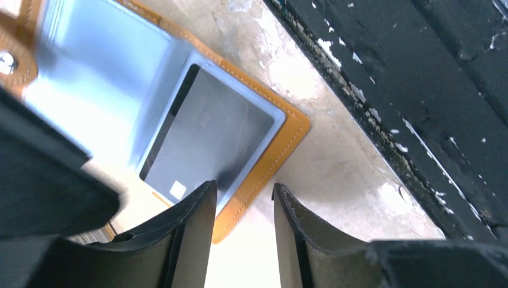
Find the depth of the card holder near (138, 55). Answer: I'd estimate 131mm.
What lateral offset do the fingertips have to make up to be aligned with the card holder near (138, 55)? Answer: 53mm left or so.
